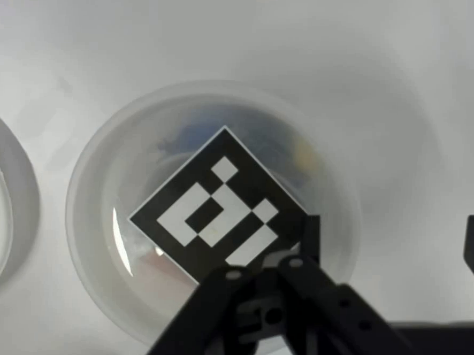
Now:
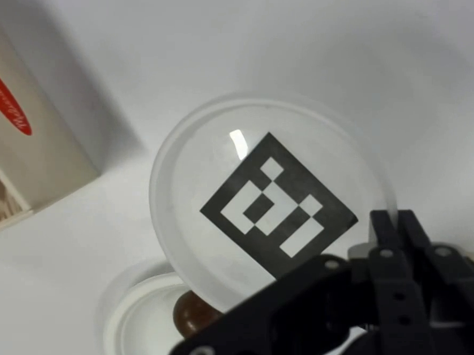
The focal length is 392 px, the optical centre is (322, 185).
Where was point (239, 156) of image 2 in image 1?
moved
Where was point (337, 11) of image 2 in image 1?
out of view
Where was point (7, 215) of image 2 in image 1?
out of view
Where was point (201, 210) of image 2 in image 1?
moved
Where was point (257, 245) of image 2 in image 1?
moved
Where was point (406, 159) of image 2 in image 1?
[212, 26]
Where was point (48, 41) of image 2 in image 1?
out of view
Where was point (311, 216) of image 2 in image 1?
moved
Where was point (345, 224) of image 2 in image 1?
moved
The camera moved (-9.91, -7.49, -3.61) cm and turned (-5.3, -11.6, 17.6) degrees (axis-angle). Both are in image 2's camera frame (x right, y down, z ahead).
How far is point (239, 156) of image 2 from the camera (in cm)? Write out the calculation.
Same point in image 1: it moved, so can't triangulate
Depth ≈ 18.3 cm
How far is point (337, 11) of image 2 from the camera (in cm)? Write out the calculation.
Same point in image 1: out of view, so can't triangulate
Depth ≈ 22.6 cm
